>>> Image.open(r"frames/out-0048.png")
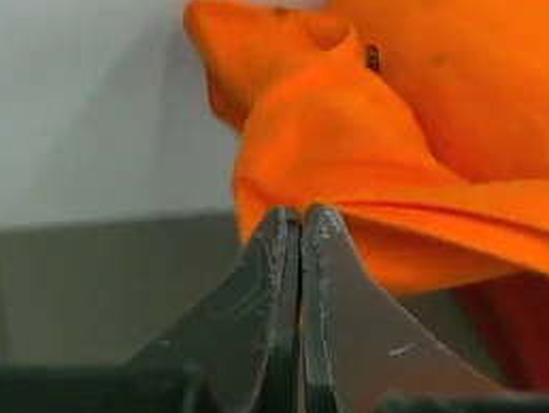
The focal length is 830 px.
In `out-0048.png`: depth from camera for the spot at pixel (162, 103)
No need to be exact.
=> roughly 0.68m
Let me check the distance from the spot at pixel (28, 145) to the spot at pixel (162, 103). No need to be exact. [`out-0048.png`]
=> roughly 0.11m
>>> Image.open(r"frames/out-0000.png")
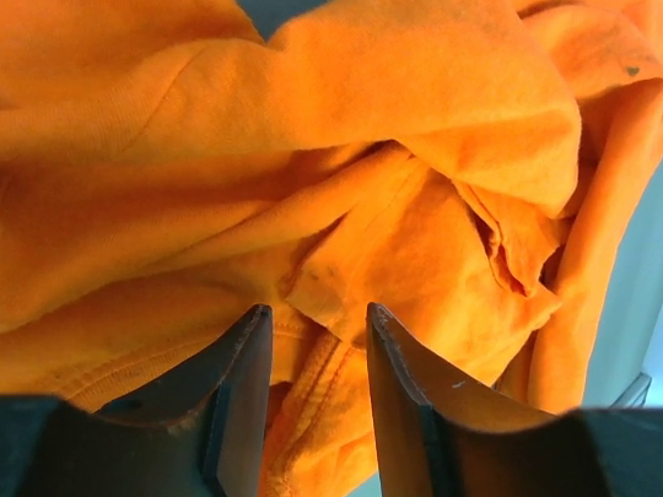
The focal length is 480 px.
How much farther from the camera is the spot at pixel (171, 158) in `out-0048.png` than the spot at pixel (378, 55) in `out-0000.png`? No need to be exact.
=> 0.62m
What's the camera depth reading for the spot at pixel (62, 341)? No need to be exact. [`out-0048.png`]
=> roughly 0.68m
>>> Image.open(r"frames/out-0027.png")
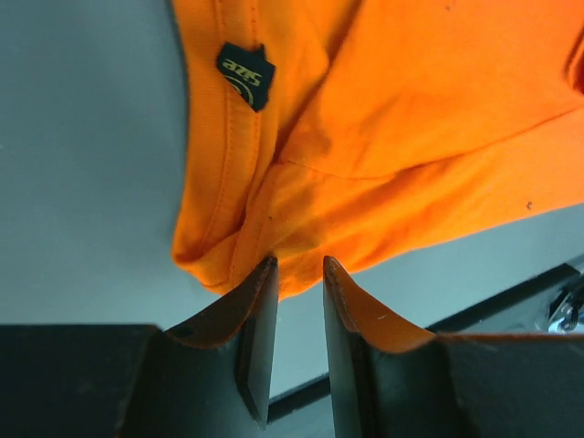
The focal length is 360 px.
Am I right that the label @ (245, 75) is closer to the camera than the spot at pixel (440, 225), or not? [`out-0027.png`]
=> yep
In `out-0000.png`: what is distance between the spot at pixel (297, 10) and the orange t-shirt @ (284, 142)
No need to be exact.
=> roughly 0.05m
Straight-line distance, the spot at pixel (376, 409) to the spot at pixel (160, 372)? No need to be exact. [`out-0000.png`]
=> roughly 0.06m
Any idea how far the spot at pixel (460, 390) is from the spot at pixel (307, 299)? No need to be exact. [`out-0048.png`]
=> roughly 0.07m
